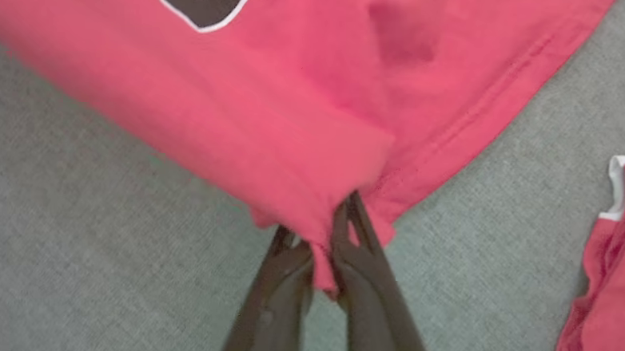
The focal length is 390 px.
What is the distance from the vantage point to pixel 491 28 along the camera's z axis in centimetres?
18.2

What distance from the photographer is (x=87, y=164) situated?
17.5cm

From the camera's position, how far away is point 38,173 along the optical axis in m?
0.176

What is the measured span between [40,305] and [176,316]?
62 millimetres

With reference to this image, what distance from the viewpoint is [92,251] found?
0.573 ft

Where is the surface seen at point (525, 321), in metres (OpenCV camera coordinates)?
(0.094, 0.065, 0.173)

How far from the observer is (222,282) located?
0.565 feet

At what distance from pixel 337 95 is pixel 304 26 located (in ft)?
0.117

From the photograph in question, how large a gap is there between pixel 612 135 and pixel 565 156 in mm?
28

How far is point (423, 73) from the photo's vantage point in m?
0.176

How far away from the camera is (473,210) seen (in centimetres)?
17.5

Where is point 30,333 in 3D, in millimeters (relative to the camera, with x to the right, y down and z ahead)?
(-126, 70, 176)

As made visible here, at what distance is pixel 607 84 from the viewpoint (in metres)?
0.186

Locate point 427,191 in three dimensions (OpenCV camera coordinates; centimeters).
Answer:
(5.0, 0.7, 16.9)

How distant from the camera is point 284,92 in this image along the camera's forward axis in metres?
0.166

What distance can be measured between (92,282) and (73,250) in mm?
17

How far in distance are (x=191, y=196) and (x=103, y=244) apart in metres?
0.044

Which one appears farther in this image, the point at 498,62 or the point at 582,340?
the point at 498,62

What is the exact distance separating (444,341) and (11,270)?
0.194 meters
